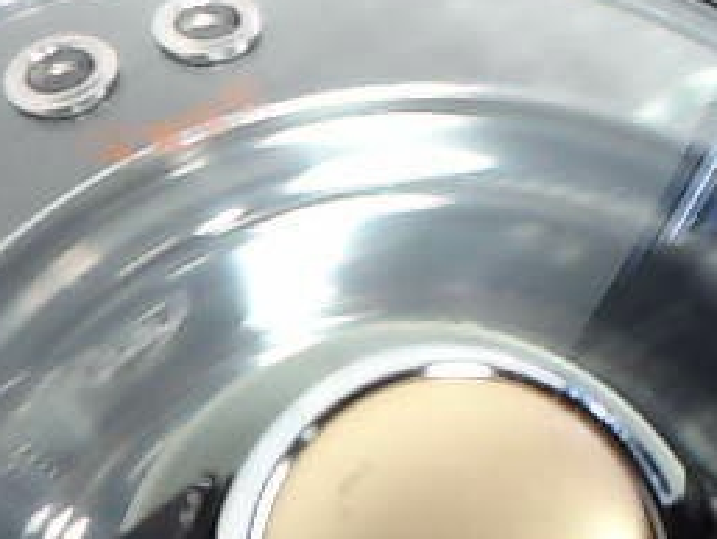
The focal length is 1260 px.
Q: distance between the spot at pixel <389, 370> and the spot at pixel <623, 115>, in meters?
0.077

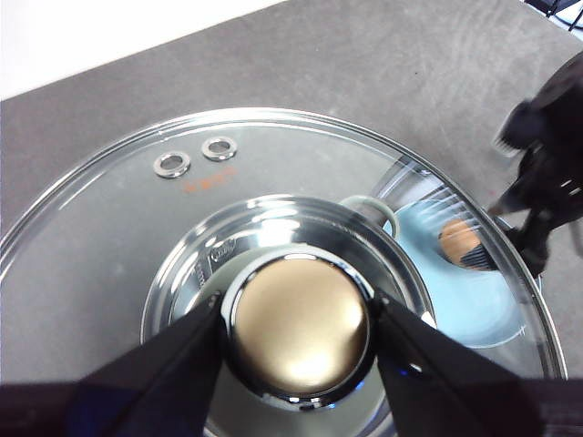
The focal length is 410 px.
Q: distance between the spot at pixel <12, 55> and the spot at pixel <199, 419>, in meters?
0.662

